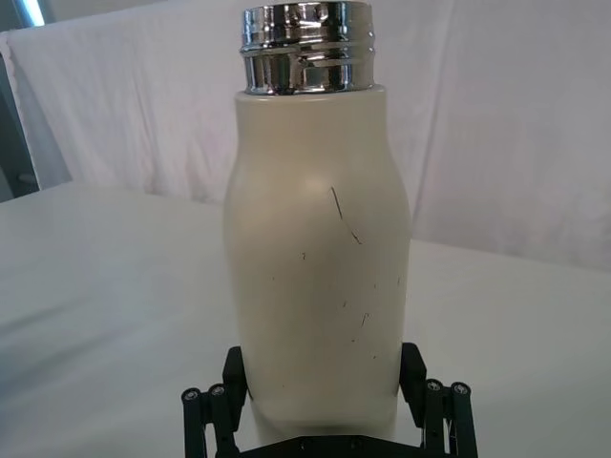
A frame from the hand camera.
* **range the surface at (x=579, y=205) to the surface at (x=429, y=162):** 6.2 in
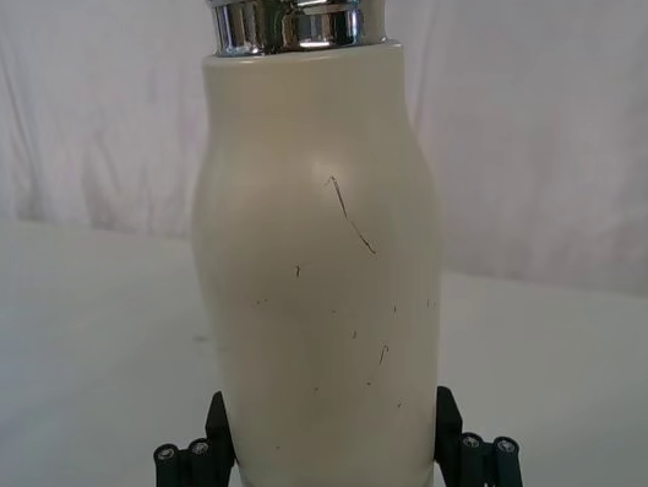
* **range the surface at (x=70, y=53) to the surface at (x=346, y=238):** 22.5 in
